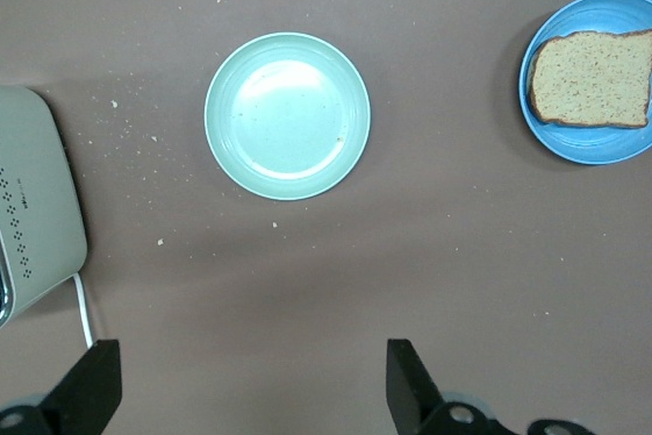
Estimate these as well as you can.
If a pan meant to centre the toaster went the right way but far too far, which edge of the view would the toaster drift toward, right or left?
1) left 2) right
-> 2
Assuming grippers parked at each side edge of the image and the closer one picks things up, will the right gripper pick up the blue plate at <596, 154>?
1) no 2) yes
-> 2
